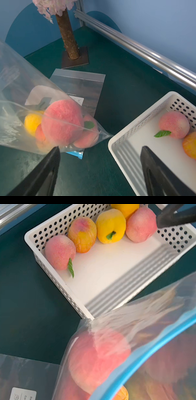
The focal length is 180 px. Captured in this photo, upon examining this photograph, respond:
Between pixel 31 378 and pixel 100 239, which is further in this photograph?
pixel 100 239

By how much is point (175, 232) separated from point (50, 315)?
1.230 feet

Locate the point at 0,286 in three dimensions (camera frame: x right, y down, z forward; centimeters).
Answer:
(-24.0, -3.6, 42.2)

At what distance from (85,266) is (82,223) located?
9.6 cm

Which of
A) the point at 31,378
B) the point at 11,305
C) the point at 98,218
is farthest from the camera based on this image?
the point at 98,218

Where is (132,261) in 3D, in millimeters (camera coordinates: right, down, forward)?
(87, -98, 508)

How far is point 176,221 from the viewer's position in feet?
0.65

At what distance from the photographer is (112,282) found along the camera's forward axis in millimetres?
474

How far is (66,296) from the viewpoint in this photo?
427mm

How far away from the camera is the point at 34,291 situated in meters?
0.43

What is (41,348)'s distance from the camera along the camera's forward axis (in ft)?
1.27

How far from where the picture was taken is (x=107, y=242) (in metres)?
0.50

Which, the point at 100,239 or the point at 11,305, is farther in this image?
the point at 100,239

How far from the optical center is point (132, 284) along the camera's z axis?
18.95 inches

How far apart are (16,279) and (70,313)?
0.16 metres

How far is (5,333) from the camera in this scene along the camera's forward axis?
38.5 centimetres

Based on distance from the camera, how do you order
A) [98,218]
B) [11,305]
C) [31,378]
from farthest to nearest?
[98,218] → [11,305] → [31,378]

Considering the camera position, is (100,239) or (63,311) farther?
(100,239)

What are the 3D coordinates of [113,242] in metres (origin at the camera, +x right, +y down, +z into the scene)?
(0.037, -0.148, 0.518)

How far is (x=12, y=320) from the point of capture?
0.40 meters

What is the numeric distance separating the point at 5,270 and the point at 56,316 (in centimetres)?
17.3

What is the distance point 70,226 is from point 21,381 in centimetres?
36.3

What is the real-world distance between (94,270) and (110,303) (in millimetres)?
91
